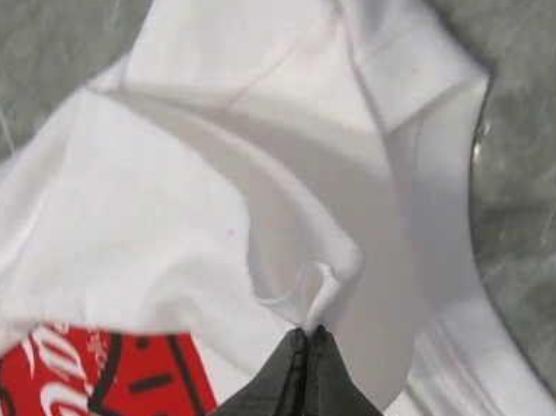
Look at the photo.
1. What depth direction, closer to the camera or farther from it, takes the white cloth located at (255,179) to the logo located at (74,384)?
Farther.
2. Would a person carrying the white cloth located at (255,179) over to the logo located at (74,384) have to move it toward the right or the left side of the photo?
Left.
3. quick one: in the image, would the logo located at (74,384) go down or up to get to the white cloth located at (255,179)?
Up.
